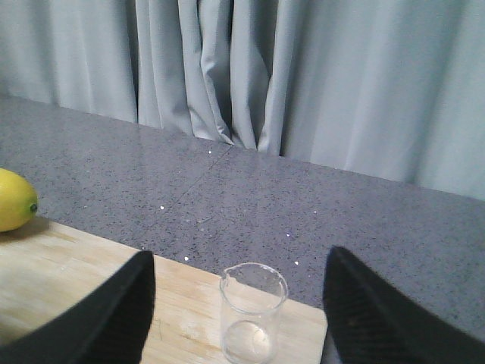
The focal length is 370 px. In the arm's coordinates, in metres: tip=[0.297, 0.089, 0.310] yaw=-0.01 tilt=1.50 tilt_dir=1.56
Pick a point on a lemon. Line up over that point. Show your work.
Lemon: at (14, 198)
Spot straight below the gripper: below the picture
Gap right in the picture ≈ -0.217 m
Gap up in the picture ≈ 0.224 m
Picture right, in the arm's axes = (cos(yaw), sin(yaw)) = (cos(-0.01), sin(-0.01)) = (1.000, -0.010)
Picture up, in the arm's axes = (-sin(yaw), cos(yaw)) = (0.010, 1.000)
Move = gap right × picture right + gap up × picture up = -0.217 × (1.000, -0.010) + 0.224 × (0.010, 1.000) = (-0.215, 0.226) m
New position = tip + move = (0.297, 0.089) + (-0.215, 0.226) = (0.082, 0.315) m
Length of the move = √((-0.215)² + 0.226²) = 0.312 m
Already lined up (within 0.02 m)? 0.312 ≥ 0.02, so no
